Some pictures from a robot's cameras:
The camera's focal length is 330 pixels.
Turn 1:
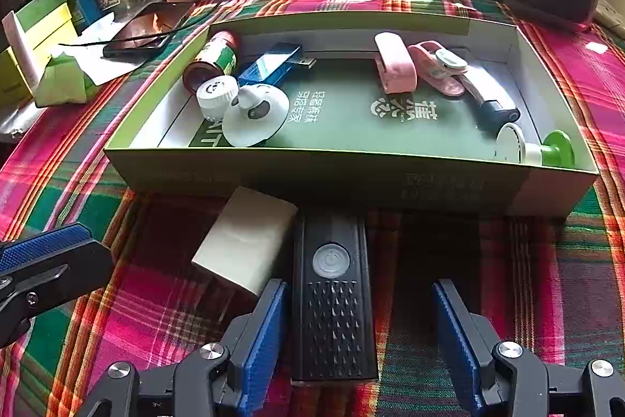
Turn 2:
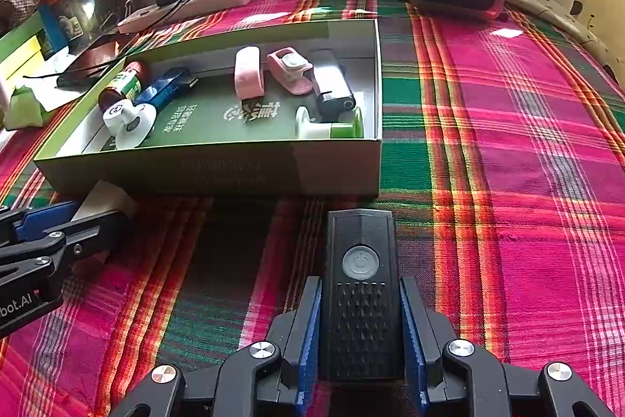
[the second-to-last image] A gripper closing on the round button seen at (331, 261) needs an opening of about 13 mm.
